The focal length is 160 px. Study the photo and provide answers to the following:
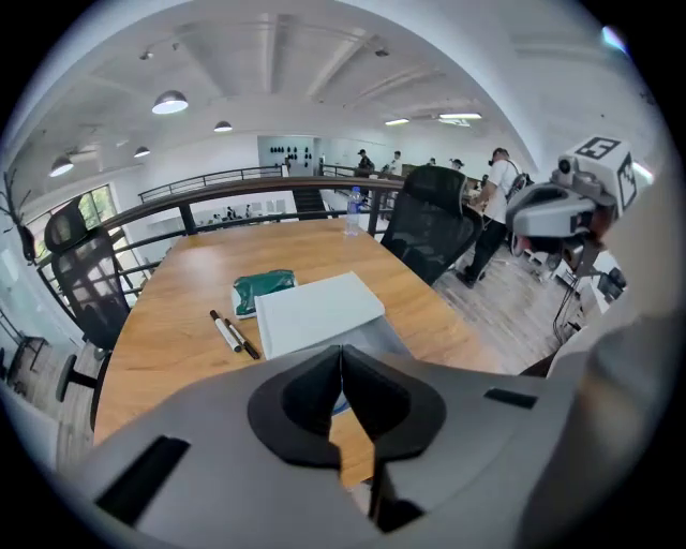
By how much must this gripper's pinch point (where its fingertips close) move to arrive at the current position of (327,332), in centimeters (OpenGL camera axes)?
(-3.4, -6.3, -17.3)

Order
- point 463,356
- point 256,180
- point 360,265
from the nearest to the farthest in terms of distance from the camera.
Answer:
1. point 463,356
2. point 360,265
3. point 256,180

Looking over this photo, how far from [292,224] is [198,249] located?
47.8 cm

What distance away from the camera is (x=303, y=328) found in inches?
11.09

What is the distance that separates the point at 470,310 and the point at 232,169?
686.4 centimetres

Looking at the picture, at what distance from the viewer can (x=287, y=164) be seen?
5.239 metres

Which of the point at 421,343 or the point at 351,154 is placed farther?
the point at 351,154

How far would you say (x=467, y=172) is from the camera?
3.470 meters

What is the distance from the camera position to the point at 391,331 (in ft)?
1.024

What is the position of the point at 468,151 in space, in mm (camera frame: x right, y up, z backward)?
(3611, 3345, -3249)

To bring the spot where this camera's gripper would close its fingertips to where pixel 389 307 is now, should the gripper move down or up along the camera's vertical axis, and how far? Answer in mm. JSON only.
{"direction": "down", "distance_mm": 55}

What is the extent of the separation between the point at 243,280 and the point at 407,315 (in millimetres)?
439

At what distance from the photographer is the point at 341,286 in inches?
14.97

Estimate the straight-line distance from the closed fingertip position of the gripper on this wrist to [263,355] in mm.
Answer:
284

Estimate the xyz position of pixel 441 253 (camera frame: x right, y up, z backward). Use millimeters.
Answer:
(439, 69, -647)

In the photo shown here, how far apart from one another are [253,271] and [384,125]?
753.4 cm

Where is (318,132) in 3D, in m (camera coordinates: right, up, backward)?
(-0.825, 4.946, -4.764)

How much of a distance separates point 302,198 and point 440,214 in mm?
5452

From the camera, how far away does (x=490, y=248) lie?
161.6 centimetres

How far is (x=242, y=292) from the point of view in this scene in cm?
34.6

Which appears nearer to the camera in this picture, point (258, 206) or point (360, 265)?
point (360, 265)

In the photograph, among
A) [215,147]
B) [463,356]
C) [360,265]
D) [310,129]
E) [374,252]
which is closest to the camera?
[463,356]

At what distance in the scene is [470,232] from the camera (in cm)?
52.8

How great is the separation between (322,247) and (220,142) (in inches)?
238.91

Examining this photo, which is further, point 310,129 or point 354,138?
point 354,138

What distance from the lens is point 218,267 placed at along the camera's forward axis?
0.500 metres

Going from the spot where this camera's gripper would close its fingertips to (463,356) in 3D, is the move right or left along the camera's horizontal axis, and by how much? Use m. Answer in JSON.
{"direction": "right", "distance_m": 0.298}
